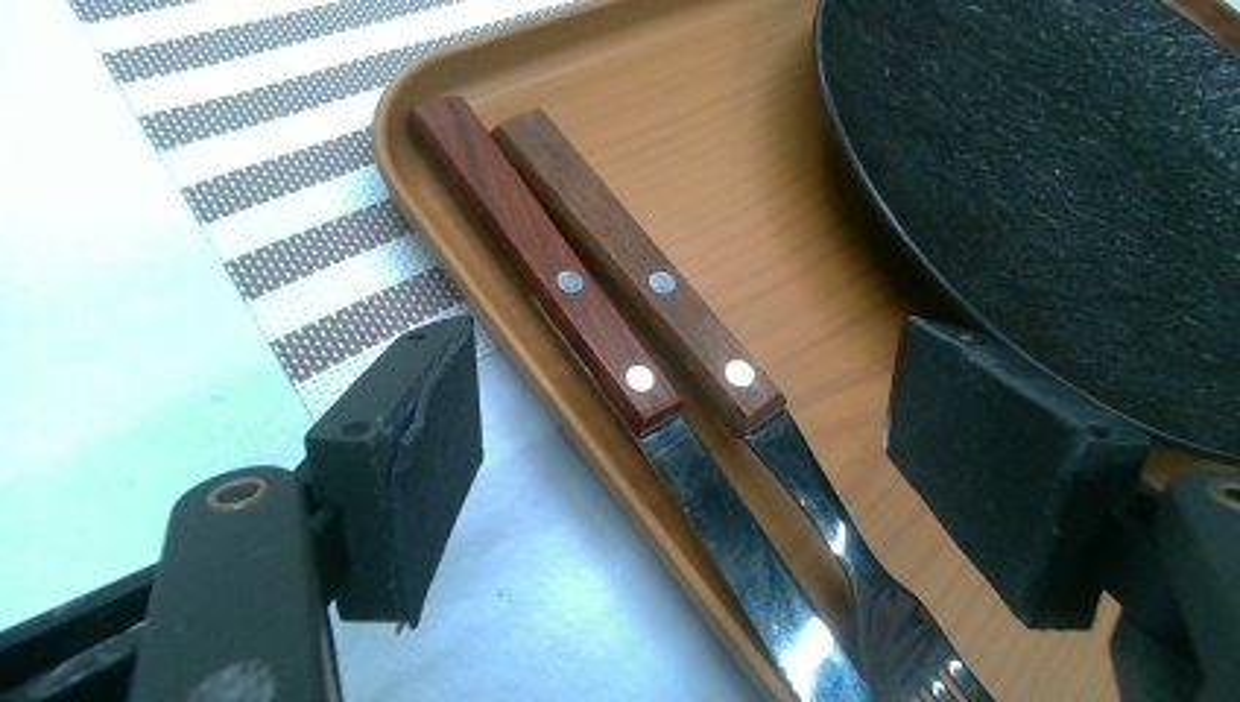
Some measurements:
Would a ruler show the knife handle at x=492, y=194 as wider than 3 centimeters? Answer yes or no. no
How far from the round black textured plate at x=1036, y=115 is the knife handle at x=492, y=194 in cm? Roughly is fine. 19 centimeters
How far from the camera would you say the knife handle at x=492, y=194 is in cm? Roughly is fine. 15 centimeters
